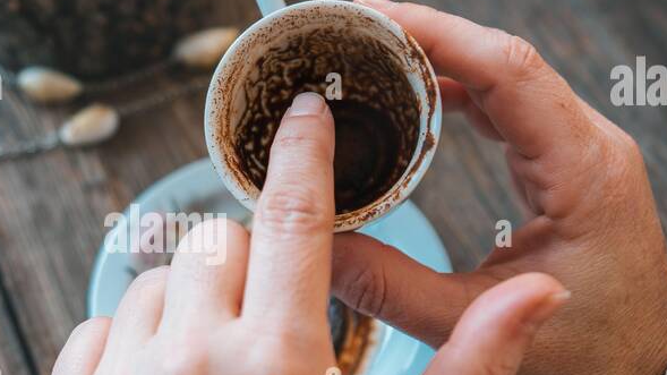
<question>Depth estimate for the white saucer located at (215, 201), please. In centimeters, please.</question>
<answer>About 46.6 cm</answer>
